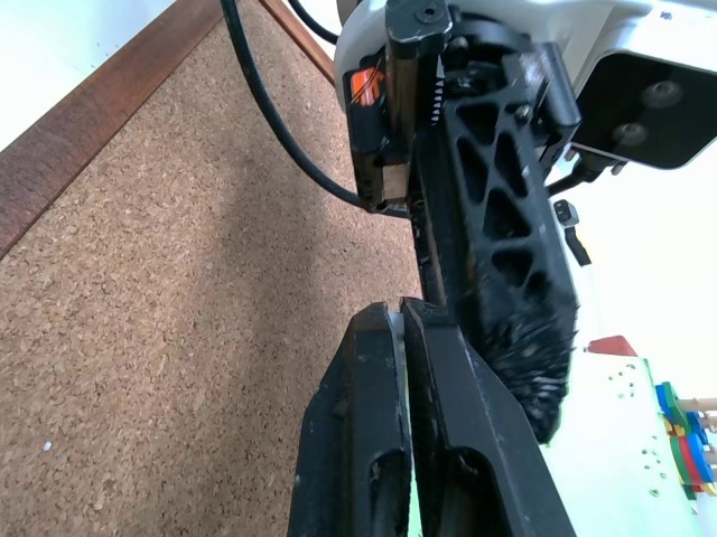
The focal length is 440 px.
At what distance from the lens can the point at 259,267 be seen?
7.29 inches

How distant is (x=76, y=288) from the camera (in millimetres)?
128

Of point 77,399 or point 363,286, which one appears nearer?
point 77,399

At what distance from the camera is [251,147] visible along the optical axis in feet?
0.673

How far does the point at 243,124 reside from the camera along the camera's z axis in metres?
0.206

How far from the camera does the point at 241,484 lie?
14.8 centimetres

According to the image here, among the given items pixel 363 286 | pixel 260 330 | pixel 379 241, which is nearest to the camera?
pixel 260 330

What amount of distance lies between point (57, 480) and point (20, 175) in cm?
8.5

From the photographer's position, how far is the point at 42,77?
144 mm

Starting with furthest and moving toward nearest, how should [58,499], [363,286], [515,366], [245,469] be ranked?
[363,286] > [245,469] > [58,499] > [515,366]

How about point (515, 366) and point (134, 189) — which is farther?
point (134, 189)

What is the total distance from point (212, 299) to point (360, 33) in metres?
0.103

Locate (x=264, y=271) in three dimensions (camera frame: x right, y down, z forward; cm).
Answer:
(-3.7, 0.1, 18.7)

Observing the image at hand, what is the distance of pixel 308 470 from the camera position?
0.059 meters

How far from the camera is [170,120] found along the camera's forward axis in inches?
6.89

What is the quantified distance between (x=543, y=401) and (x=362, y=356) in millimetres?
42

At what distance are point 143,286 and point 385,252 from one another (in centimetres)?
15.3

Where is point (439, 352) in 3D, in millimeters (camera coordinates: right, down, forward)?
(14, 14, 73)

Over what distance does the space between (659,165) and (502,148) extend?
2.22 inches

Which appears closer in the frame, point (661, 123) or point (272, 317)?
point (661, 123)

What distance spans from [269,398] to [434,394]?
115 mm

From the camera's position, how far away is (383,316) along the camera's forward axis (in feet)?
0.275

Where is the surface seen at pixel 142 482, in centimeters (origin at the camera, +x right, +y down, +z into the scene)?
(-6.0, 6.1, 12.5)
